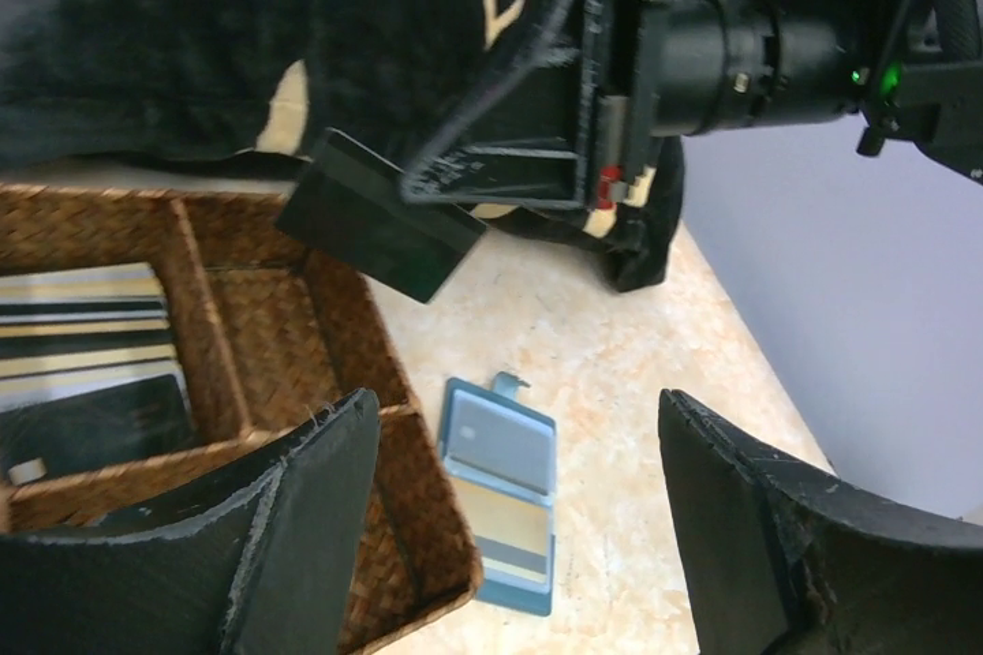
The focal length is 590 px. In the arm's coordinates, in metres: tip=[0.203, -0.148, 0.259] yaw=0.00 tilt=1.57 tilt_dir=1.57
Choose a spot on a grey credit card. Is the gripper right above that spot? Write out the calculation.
Grey credit card: at (404, 242)
Going straight down, the gripper lands at: (270, 617)
Error right in the image ≈ -0.014 m, ignoring height (the point only appears right of the landing spot because of the viewpoint)
Error up in the image ≈ 0.125 m
Image right, in the arm's axes = (cos(yaw), sin(yaw)) = (cos(0.00), sin(0.00)) = (1.000, 0.000)
Image up, in the arm's axes = (-sin(yaw), cos(yaw)) = (0.000, 1.000)
Move = error right · image right + error up · image up = -0.014 · (1.000, 0.000) + 0.125 · (0.000, 1.000) = (-0.014, 0.125) m
Target = tip + move = (0.203, -0.148) + (-0.014, 0.125) = (0.189, -0.023) m
Length of the move = √((-0.014)² + 0.125²) = 0.126 m
Lined up (within 0.02 m)? 0.126 ≥ 0.02, so no
